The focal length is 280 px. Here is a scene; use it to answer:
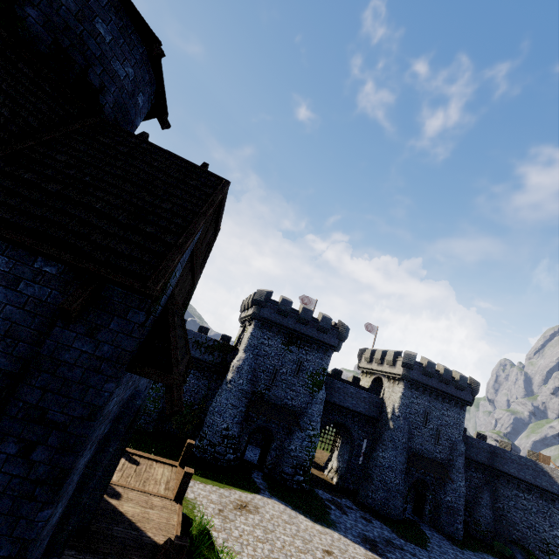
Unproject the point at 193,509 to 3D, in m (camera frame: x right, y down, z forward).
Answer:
(-5.26, 14.08, 17.09)

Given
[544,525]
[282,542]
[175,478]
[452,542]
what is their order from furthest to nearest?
[544,525]
[452,542]
[282,542]
[175,478]

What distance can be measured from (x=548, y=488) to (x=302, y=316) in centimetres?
3458

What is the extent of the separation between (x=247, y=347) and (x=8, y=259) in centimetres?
2685

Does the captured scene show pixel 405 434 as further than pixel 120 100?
Yes

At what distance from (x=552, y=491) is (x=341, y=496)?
961 inches

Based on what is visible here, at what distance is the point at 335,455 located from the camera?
3628cm

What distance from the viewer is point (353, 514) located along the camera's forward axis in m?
26.2

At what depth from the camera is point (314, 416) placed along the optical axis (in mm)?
29891

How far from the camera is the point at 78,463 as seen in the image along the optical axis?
3.66 m

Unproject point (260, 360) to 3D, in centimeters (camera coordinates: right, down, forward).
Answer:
(-200, 859, 2970)

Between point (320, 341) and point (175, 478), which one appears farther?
point (320, 341)

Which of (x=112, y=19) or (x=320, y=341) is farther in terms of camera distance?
(x=320, y=341)

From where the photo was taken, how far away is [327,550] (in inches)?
715

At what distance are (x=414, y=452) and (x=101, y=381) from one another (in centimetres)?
3890

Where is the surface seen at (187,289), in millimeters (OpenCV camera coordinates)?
(-2823, 308, 8562)

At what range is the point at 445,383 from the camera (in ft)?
114

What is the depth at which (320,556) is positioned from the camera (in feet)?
56.4

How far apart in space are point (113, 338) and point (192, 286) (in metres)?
5.66

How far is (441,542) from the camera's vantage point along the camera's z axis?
90.2ft

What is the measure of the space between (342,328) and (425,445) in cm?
1729

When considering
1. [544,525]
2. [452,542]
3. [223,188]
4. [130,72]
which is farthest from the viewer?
[544,525]

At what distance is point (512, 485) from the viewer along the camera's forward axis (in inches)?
1348
